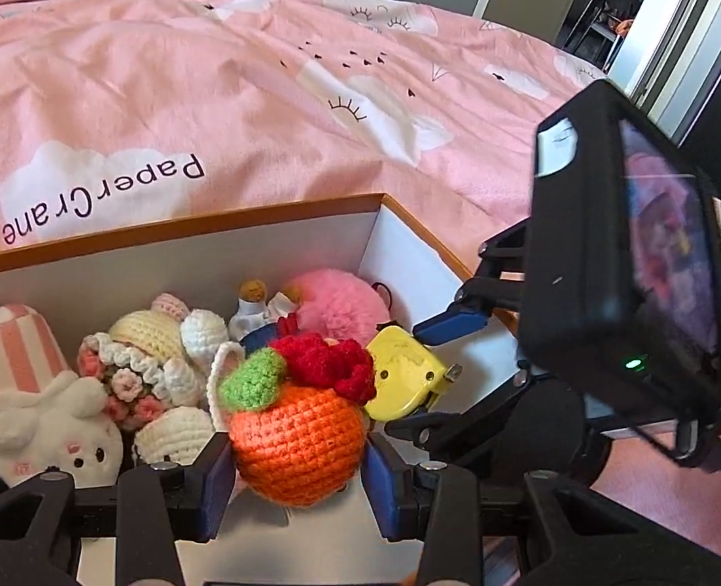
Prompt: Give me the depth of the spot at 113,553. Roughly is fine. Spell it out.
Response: Twenty-two centimetres.

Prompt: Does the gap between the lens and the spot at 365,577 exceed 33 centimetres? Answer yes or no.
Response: No.

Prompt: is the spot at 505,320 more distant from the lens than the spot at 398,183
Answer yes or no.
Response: No.

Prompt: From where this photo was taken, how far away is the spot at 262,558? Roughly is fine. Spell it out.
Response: Twenty-five centimetres.

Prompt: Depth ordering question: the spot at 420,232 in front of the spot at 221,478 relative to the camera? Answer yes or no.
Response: No.

